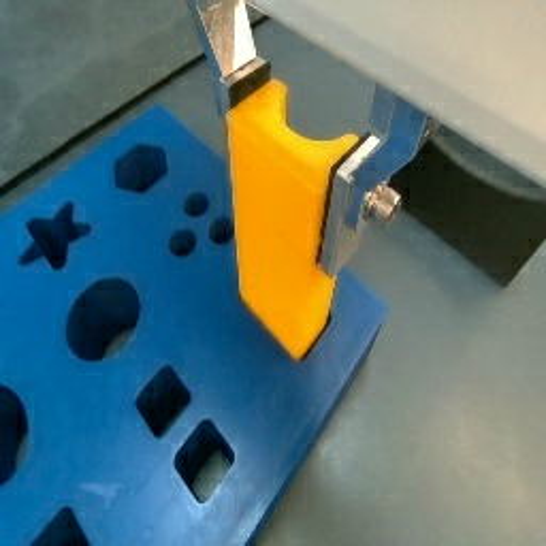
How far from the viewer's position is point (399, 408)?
22.3 cm

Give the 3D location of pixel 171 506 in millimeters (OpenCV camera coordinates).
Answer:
(-44, 80, 153)

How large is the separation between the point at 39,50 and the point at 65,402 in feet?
0.907

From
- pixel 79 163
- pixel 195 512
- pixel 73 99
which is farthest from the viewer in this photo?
pixel 73 99

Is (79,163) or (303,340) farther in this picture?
(79,163)

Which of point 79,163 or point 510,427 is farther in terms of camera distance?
point 79,163

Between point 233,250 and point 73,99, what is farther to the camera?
point 73,99

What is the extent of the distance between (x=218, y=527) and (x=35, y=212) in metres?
0.202

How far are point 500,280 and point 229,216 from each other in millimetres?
218

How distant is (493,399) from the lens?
0.738ft

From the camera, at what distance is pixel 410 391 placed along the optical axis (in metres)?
0.228

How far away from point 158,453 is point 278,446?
0.059 m

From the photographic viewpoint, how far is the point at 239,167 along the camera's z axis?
13.4cm

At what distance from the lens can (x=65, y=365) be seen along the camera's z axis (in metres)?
0.183

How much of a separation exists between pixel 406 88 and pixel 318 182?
0.139 feet

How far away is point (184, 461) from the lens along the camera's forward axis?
17.7 centimetres

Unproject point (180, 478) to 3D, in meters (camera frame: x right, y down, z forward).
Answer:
(-0.041, 0.073, 0.159)

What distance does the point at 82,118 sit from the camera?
0.340 metres

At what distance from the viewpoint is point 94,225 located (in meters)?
0.227

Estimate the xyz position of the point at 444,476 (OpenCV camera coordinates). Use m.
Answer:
(0.110, 0.093, 0.204)

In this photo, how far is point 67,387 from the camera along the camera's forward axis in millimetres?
178

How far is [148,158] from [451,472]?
276mm

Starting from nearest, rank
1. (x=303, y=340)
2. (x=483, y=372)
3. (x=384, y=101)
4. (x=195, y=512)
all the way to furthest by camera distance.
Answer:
1. (x=384, y=101)
2. (x=195, y=512)
3. (x=303, y=340)
4. (x=483, y=372)
